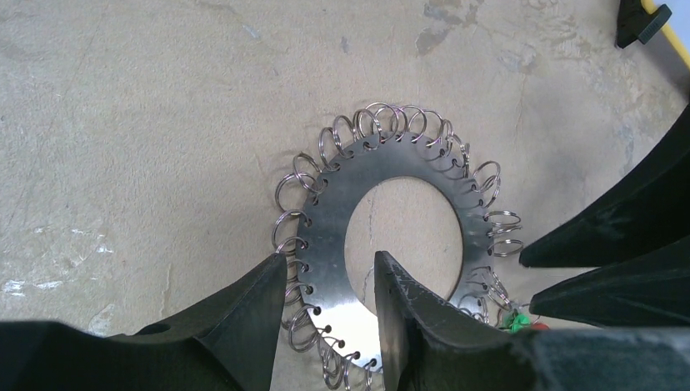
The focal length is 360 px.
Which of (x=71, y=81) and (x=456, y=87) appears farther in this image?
(x=456, y=87)

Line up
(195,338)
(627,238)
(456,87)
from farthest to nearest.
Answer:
(456,87), (627,238), (195,338)

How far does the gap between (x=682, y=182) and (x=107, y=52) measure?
26.9 cm

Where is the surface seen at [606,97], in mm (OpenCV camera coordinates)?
(238, -89, 321)

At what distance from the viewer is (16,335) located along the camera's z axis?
3.2cm

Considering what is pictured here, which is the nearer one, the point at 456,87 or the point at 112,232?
the point at 112,232

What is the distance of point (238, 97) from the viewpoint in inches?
6.92

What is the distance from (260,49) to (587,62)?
291 mm

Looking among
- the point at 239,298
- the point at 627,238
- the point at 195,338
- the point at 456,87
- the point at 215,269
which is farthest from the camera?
the point at 456,87

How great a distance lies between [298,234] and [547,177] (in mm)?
204

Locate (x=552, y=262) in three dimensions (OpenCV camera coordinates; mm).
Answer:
(125, 40, 212)

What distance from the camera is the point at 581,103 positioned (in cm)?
30.3

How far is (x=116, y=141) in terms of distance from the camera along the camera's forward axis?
0.152m

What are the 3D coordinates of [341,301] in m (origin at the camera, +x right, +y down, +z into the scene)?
(-0.002, 0.056, 0.189)

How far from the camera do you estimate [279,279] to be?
127 mm

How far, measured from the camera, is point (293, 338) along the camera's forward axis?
177mm

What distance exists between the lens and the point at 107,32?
6.06 inches

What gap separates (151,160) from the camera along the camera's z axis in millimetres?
157

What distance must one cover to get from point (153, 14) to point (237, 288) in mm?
137

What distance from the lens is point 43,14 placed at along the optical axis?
0.476ft

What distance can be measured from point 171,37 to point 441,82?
159mm

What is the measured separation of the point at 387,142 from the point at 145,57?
0.422ft

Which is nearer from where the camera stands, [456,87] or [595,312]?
[595,312]
